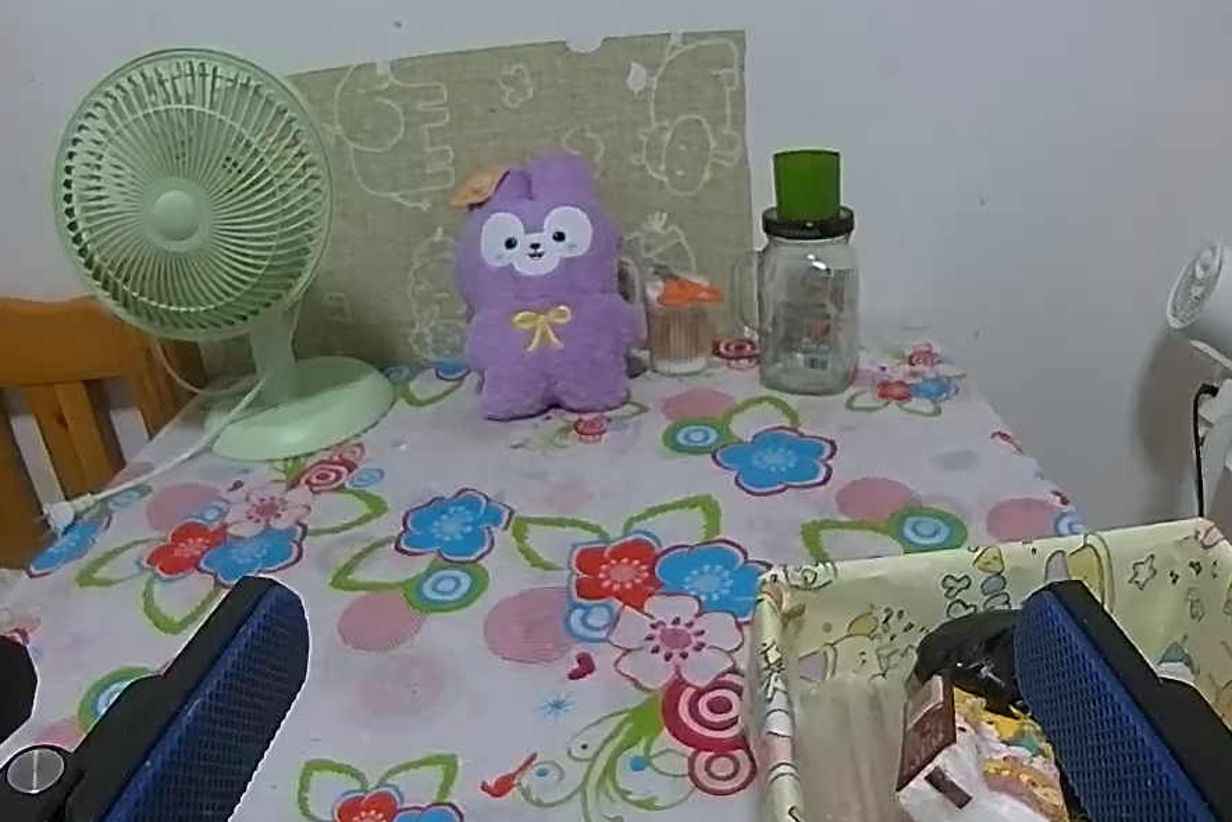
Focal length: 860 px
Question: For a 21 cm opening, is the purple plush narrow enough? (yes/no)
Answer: Yes

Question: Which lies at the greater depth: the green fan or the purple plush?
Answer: The purple plush

